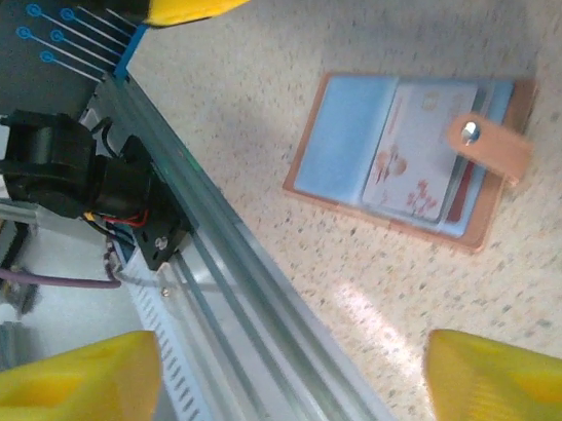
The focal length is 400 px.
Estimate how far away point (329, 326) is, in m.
0.277
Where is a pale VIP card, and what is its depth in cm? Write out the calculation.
Pixel: (413, 163)
Edges: (399, 213), (436, 84)
Apparent size = sqrt((436 - 399)^2 + (213 - 84)^2) = 134 px
True size: about 8.9 cm
Distance = focal length * true size / apparent size = 400 * 8.9 / 134 = 26.6 cm
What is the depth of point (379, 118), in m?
0.283
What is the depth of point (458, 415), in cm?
7.3
